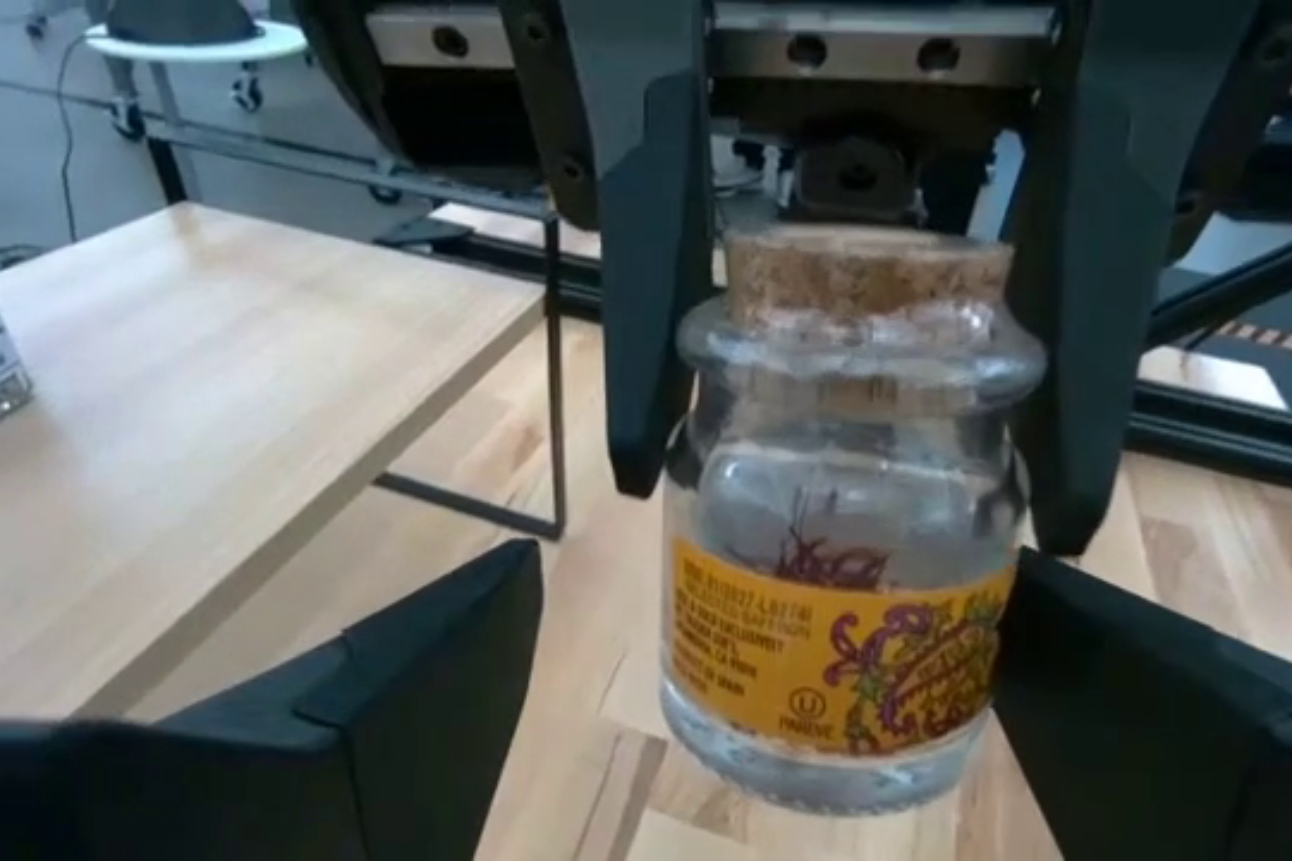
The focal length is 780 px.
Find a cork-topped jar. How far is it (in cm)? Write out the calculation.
Pixel: (843, 467)
Edge pixels: (667, 506), (1016, 533)
Size in the image = √((1016 − 667)² + (533 − 506)²) = 350 px
Actual size ≈ 3.6 cm
Depth = focal length × actual size ÷ size in the image = 780 × 3.6 ÷ 350 = 8.0 cm
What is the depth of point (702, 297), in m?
0.092
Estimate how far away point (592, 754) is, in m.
0.320
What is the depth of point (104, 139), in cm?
275.9
